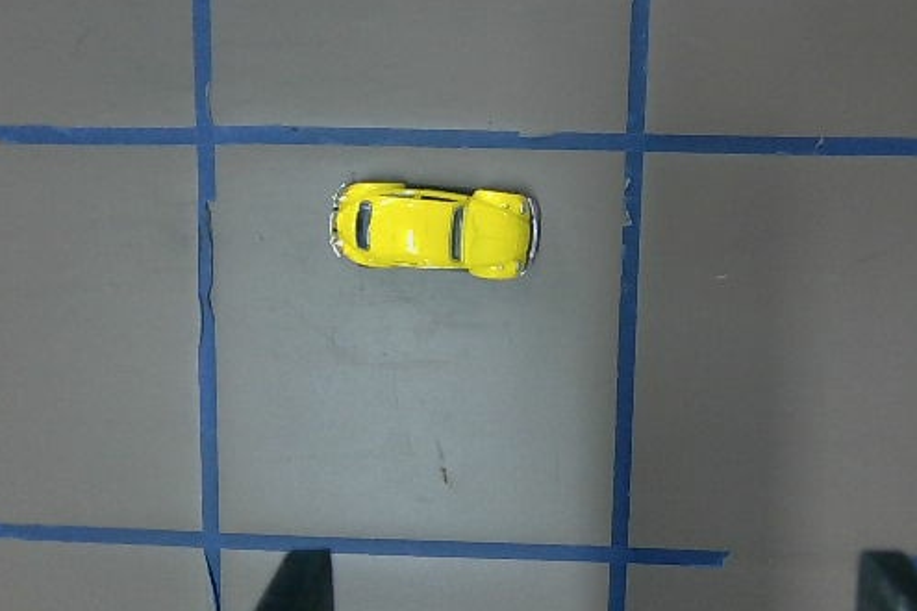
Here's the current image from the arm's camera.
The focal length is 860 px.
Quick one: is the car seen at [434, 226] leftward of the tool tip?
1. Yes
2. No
1
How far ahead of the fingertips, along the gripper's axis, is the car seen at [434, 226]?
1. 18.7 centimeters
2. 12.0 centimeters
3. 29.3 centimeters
3
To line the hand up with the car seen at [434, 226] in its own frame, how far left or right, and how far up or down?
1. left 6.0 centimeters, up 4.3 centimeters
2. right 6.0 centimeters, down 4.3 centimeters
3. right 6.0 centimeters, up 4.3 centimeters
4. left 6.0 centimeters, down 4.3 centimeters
1
